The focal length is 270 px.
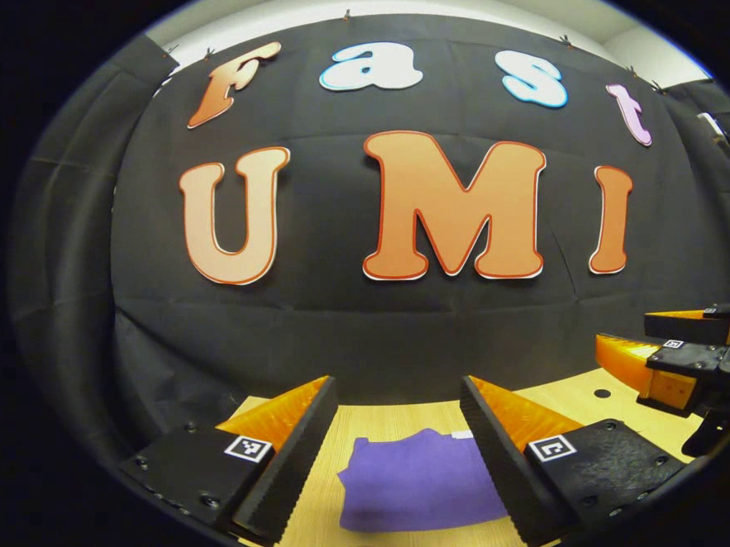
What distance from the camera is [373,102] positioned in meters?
0.30

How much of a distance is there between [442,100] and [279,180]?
269mm

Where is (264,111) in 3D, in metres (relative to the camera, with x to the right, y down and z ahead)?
(-0.167, -0.285, 0.321)

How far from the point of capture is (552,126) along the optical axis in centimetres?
27.5

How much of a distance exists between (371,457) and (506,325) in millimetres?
415

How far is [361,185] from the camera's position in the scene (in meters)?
0.35

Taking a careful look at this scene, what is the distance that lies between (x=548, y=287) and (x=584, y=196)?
0.21 m

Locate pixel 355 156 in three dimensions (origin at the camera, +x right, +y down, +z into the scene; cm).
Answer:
(-1.8, -18.2, 33.2)

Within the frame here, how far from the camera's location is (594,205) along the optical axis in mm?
341

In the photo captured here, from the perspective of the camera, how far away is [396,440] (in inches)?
17.77

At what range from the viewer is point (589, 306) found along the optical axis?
39.5 centimetres

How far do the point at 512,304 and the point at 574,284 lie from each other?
5.65 inches

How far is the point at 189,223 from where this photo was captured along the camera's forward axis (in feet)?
1.27

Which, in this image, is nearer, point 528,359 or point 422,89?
point 422,89

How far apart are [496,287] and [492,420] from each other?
1.222 feet

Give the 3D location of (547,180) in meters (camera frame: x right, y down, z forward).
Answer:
(0.305, -0.183, 0.345)

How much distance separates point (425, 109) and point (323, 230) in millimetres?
250

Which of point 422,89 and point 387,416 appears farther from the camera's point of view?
point 387,416

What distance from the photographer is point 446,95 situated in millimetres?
279

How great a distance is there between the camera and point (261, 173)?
13.76 inches
